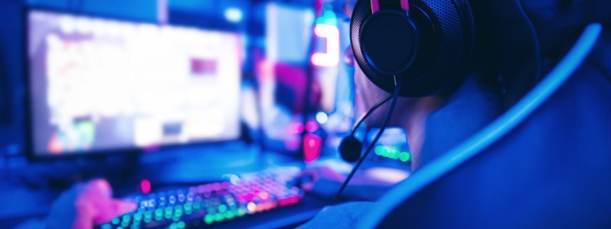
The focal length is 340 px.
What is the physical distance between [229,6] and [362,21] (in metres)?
1.03

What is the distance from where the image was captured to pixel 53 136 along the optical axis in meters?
0.79

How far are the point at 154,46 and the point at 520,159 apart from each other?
876mm

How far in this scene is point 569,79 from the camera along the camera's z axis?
10.2 inches

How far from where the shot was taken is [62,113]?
2.59ft

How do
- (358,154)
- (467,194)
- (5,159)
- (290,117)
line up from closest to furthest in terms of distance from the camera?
(467,194), (358,154), (5,159), (290,117)

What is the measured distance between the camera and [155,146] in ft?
3.03

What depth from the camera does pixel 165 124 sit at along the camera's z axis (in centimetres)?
93

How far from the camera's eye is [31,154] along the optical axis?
778mm

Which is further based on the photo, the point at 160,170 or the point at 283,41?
the point at 283,41

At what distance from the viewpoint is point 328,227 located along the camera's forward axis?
0.35m

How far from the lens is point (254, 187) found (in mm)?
746

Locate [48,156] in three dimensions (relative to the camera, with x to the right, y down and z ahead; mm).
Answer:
(-590, 97, 790)

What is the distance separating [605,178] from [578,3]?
7.0 inches

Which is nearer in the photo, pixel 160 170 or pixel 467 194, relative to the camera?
pixel 467 194

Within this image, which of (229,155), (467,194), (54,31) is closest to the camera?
(467,194)

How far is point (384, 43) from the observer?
392mm

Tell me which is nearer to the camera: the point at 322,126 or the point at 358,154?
the point at 358,154

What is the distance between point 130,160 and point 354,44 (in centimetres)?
81

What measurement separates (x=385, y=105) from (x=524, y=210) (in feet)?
0.94

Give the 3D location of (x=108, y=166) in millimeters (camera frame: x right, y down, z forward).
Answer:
(-540, 143, 944)

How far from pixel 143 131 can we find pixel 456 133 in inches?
30.5

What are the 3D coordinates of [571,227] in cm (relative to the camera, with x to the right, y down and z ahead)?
(20, 8, 26)
